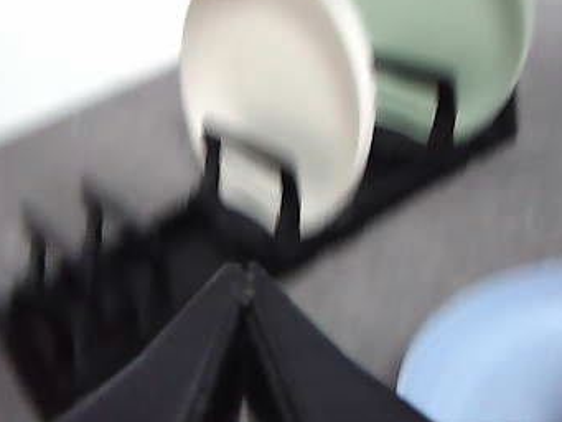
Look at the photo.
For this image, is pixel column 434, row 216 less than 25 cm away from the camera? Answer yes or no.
no
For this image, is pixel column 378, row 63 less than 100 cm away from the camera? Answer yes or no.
yes
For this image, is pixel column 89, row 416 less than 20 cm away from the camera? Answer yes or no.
yes
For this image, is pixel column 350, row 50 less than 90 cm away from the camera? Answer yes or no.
yes
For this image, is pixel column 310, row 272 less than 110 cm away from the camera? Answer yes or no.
yes
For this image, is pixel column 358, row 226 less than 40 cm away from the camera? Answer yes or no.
no
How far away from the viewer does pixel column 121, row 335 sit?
45.6 cm
